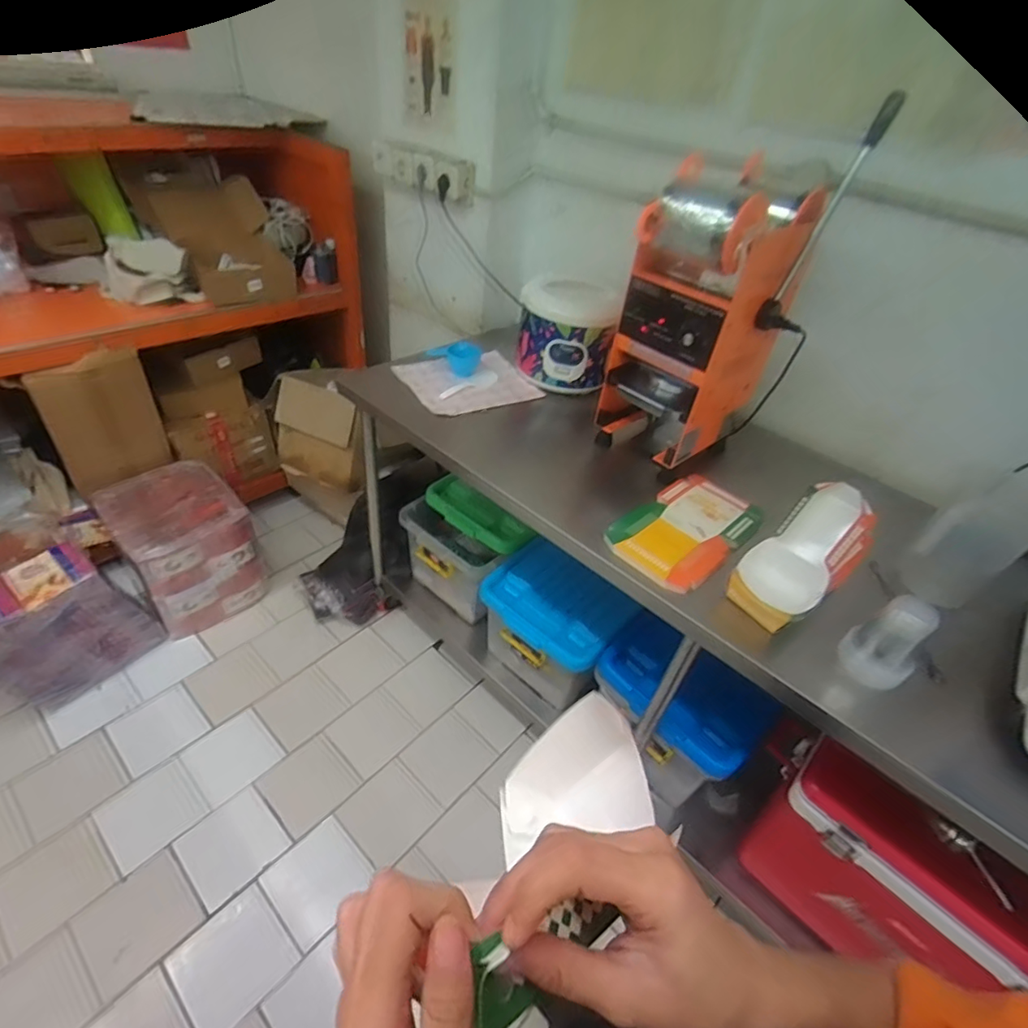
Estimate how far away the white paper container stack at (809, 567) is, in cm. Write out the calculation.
Edge pixels: (746, 614), (865, 499)
Real span: about 25.5 cm
Apparent span = sqrt((865 - 746)^2 + (614 - 499)^2) = 165 px
Focal length: about 540 px
Depth = focal length * real span / apparent span = 540 * 25.5 / 165 = 83.5 cm
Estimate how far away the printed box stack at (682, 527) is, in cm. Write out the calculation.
Edge pixels: (639, 572), (725, 490)
Real span: about 21.7 cm
Apparent span = sqrt((725 - 639)^2 + (572 - 490)^2) = 119 px
Depth = focal length * real span / apparent span = 540 * 21.7 / 119 = 98.5 cm
